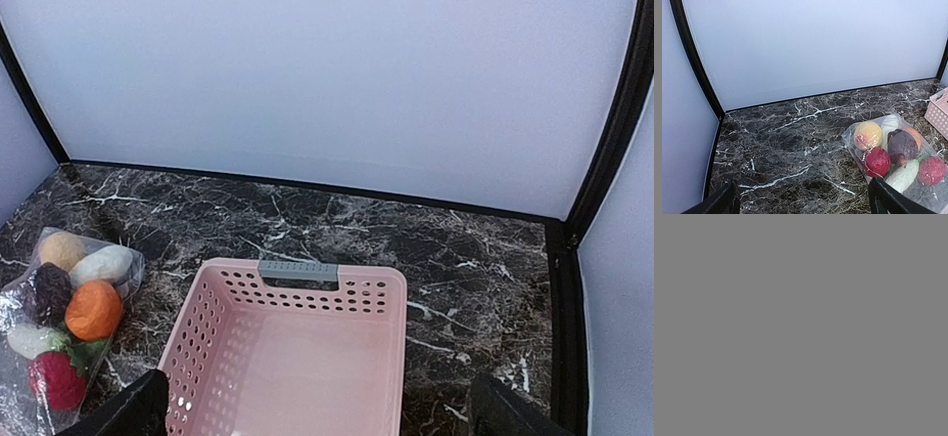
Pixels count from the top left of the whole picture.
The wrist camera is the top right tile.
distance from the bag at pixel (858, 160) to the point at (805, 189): 15 centimeters.
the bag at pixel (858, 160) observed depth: 34 centimeters.
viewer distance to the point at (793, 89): 59 centimeters.
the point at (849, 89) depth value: 63 centimeters.
